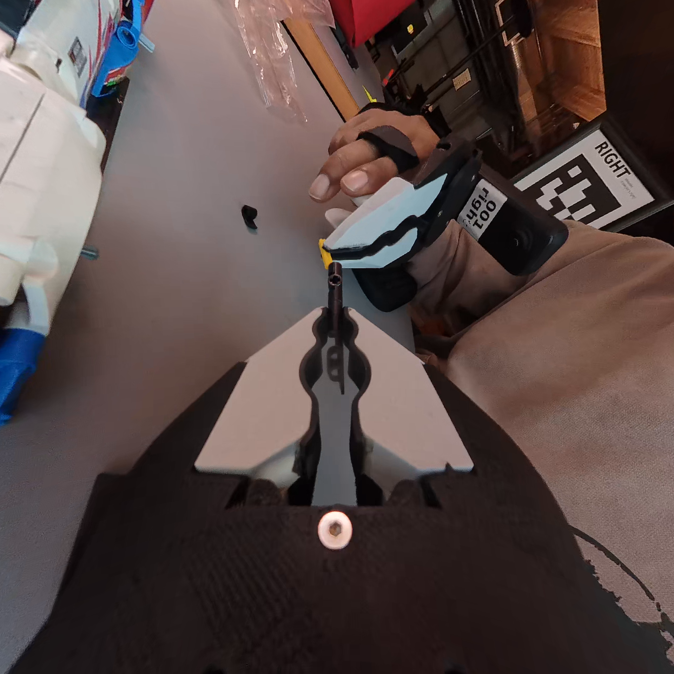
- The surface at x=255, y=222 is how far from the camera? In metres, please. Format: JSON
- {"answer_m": 0.204}
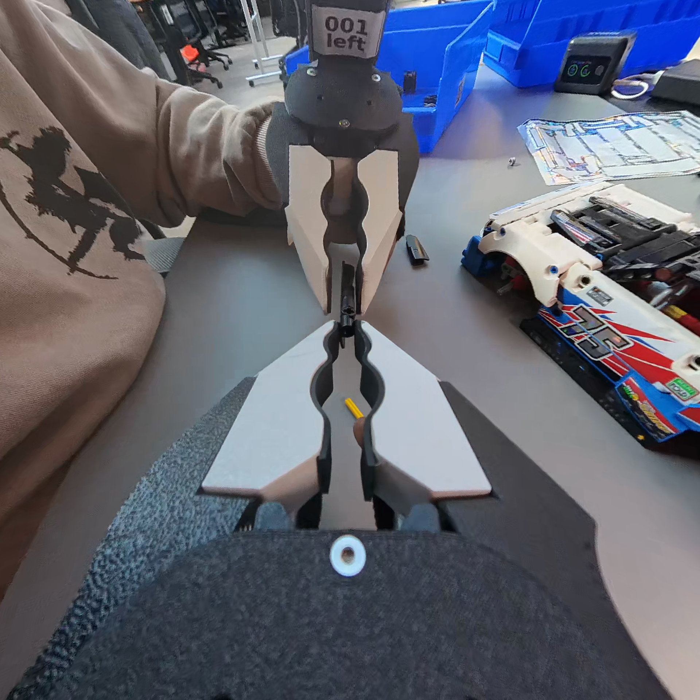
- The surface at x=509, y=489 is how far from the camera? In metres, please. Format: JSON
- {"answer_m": 0.064}
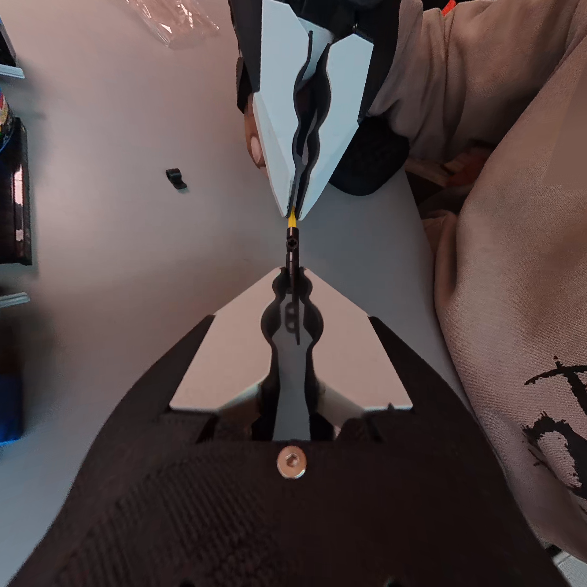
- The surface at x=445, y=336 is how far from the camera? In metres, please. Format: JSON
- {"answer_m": 0.221}
